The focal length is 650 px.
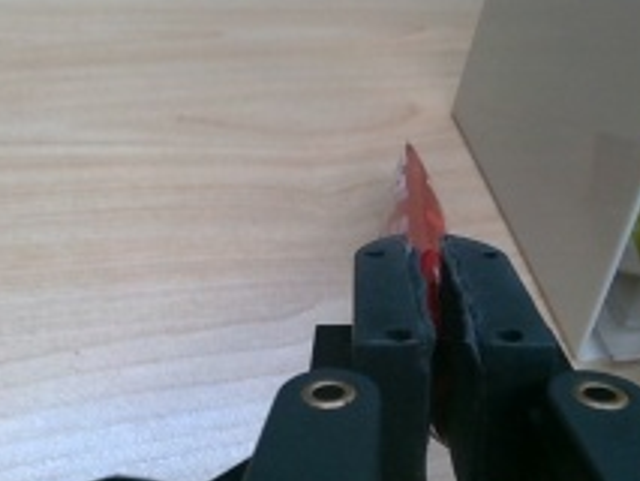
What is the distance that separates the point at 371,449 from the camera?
63mm

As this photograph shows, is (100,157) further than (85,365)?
Yes

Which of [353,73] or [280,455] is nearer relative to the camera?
[280,455]

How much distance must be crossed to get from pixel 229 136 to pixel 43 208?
7.2 cm

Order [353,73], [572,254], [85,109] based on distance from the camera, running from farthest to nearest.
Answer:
1. [353,73]
2. [85,109]
3. [572,254]

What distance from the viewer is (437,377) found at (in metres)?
0.095

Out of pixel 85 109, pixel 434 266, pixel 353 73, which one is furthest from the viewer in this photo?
pixel 353 73

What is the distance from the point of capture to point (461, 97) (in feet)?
0.879

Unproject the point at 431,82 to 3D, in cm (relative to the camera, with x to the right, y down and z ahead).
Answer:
(5.0, -7.1, 29.3)

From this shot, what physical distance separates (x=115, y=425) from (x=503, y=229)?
0.147 m

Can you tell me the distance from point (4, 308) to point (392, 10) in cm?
22.9

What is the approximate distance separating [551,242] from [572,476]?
0.157m

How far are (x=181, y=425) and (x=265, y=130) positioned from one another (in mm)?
124

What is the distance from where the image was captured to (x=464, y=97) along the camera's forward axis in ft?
0.866

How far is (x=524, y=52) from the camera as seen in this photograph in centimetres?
21.6

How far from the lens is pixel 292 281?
21.4cm

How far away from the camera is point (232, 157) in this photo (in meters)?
0.248

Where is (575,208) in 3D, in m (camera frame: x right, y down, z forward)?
(0.079, -0.010, 0.196)

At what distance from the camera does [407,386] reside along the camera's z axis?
8.0cm

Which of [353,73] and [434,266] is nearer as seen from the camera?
[434,266]

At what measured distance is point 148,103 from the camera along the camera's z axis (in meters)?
0.262

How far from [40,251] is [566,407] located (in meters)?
0.183

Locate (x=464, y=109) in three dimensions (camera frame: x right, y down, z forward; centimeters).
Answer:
(5.9, -5.3, 26.5)
